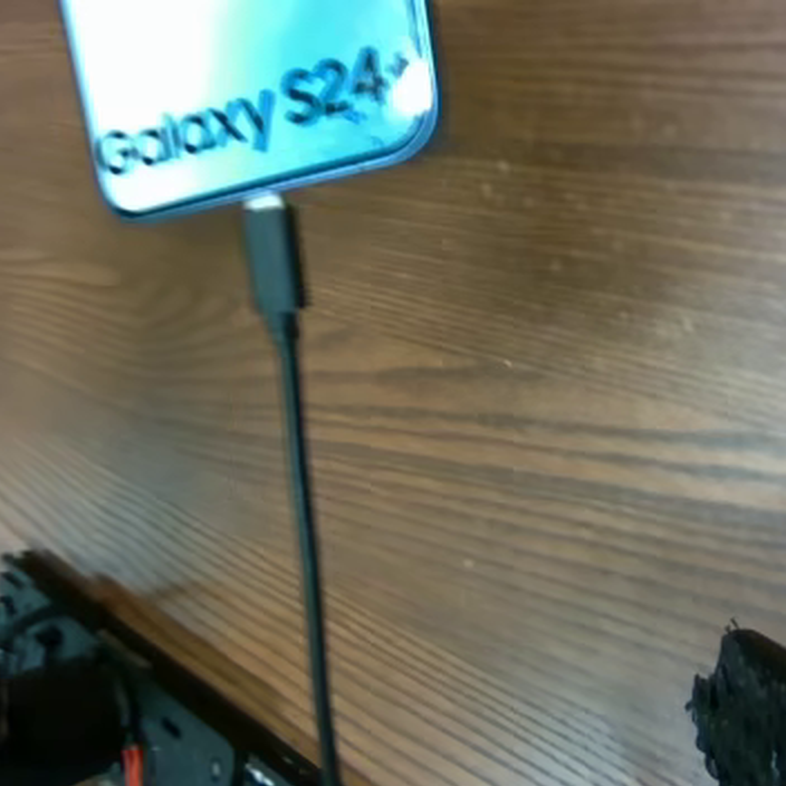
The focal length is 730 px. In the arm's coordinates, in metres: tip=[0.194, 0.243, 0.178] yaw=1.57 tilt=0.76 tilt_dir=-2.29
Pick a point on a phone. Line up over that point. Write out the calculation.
Phone: at (260, 97)
Going straight down, the gripper lands at: (687, 522)
Error right in the picture ≈ -0.032 m
Error up in the picture ≈ 0.089 m
Picture right, in the arm's axes = (cos(yaw), sin(yaw)) = (cos(1.57), sin(1.57)) = (0.001, 1.000)
Picture up, in the arm's axes = (-sin(yaw), cos(yaw)) = (-1.000, 0.001)
Move = error right · picture right + error up · picture up = -0.032 · (0.001, 1.000) + 0.089 · (-1.000, 0.001) = (-0.089, -0.032) m
Target = tip + move = (0.194, 0.243) + (-0.089, -0.032) = (0.105, 0.211) m
Length of the move = √((-0.089)² + (-0.032)²) = 0.095 m
Lined up before moving (within 0.02 m)? 0.095 ≥ 0.02, so no
